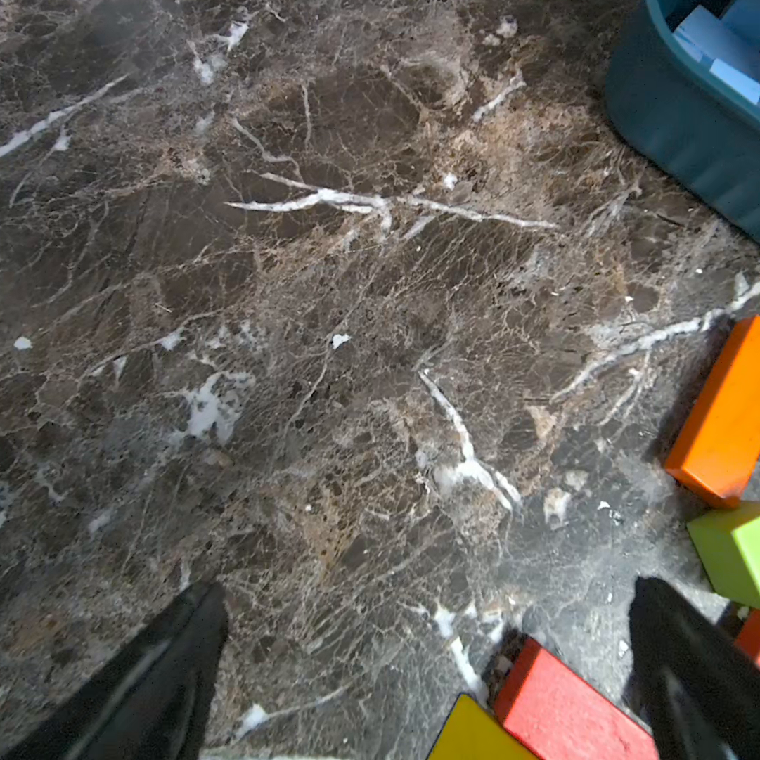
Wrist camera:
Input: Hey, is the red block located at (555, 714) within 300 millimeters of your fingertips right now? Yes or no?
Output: yes
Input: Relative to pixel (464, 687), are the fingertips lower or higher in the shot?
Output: higher
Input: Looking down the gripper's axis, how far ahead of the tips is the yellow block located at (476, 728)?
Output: 1.3 inches
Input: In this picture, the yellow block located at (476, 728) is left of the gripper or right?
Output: right
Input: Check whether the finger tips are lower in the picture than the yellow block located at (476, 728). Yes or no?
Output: no
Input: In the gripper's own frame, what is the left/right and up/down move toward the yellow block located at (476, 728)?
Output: 0.8 inches right, 4.7 inches down
